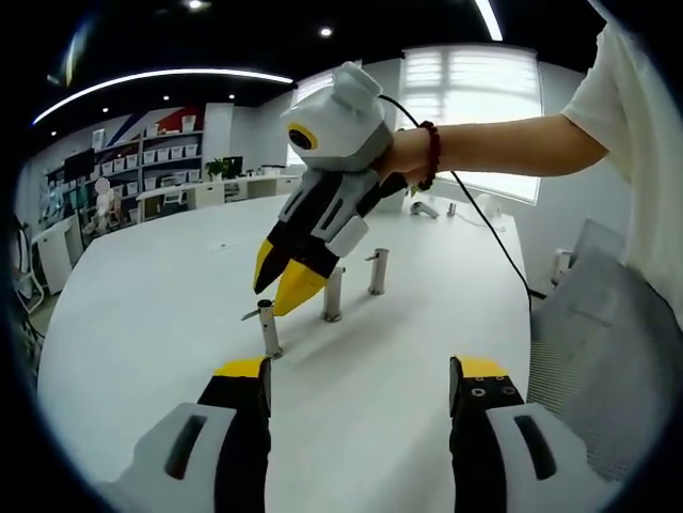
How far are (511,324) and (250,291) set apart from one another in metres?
0.390

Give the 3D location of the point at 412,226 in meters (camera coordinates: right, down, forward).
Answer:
(0.188, -0.118, 0.747)

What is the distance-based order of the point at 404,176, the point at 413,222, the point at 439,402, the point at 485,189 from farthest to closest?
1. the point at 485,189
2. the point at 413,222
3. the point at 404,176
4. the point at 439,402

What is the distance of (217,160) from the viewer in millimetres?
2579

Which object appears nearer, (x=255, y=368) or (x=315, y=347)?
(x=255, y=368)

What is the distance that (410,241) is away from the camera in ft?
1.929

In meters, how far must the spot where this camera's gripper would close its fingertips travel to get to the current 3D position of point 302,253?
0.091

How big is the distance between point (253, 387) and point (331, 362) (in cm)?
14.2

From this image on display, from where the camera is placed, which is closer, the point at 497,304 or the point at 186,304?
the point at 186,304

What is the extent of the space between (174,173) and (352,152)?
5.168 metres

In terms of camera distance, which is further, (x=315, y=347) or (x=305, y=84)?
(x=305, y=84)

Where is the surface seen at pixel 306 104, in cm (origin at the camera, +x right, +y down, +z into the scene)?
(-3.5, -10.9, 12.8)

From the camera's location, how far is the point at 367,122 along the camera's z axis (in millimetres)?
139

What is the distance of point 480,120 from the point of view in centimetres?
183.1

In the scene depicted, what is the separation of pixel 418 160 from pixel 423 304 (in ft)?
0.679

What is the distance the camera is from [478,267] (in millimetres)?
460

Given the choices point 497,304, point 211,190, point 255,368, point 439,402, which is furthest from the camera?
point 211,190

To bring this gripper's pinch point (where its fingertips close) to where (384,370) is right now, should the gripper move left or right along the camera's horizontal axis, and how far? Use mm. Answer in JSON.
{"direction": "right", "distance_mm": 23}

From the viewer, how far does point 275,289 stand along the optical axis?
0.318 metres

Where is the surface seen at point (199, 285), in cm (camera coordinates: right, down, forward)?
(-25.2, 4.0, 29.5)

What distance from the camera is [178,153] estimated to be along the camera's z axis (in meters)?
3.167

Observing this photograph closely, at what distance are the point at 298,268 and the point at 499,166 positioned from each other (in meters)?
0.213

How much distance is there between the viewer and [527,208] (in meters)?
1.772

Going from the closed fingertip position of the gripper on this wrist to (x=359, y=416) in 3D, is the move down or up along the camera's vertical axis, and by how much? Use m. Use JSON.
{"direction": "down", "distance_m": 0.067}

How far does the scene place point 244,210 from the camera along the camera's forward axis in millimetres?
798

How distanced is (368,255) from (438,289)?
0.164 m

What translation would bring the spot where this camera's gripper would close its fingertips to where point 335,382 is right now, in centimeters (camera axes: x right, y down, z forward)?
(-2.3, 5.1, 6.8)
